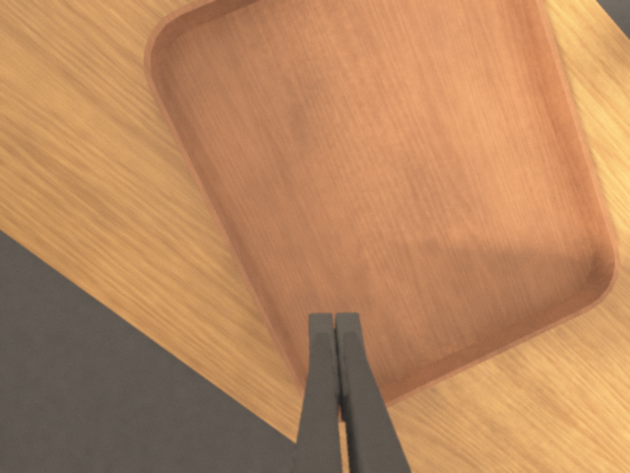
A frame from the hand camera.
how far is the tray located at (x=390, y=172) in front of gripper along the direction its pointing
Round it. 4 inches
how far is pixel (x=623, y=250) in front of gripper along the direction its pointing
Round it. 3 inches
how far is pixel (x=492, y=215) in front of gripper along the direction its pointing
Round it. 3 inches
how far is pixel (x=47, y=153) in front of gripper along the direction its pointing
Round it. 3 inches
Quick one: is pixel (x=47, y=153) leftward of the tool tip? yes
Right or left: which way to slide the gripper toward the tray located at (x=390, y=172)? right
